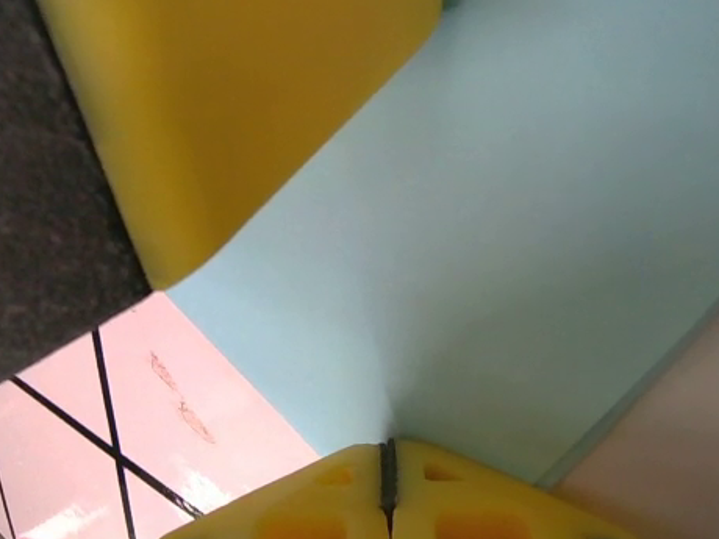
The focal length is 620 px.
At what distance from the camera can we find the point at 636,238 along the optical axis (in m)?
0.062

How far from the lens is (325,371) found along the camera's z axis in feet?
0.328

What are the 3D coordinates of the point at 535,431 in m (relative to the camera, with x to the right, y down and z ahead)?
(0.022, 0.021, 0.078)

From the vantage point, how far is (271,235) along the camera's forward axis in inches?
3.87

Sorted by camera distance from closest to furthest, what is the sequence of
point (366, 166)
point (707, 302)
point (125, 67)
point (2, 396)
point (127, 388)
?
1. point (125, 67)
2. point (707, 302)
3. point (366, 166)
4. point (127, 388)
5. point (2, 396)

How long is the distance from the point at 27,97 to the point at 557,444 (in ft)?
0.222

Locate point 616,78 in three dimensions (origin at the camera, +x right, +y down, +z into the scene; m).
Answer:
(0.025, -0.019, 0.059)

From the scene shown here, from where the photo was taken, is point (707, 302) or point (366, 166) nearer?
point (707, 302)

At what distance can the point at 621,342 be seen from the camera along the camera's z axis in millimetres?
67

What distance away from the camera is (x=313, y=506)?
7.2 cm

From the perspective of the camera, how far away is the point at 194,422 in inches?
5.21

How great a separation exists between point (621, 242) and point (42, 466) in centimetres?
20.5

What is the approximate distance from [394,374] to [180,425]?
0.067 metres

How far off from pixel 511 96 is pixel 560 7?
0.033 ft

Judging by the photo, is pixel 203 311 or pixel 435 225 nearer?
pixel 435 225

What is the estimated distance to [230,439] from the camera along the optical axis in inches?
4.94

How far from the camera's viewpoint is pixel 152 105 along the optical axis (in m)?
0.039

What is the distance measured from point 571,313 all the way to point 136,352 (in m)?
0.102

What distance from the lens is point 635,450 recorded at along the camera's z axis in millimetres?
70

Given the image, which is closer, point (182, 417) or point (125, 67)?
point (125, 67)

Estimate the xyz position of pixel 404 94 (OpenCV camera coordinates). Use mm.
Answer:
(5, -21, 75)

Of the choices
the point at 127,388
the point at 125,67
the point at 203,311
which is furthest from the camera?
the point at 127,388

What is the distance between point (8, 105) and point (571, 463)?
0.230 ft
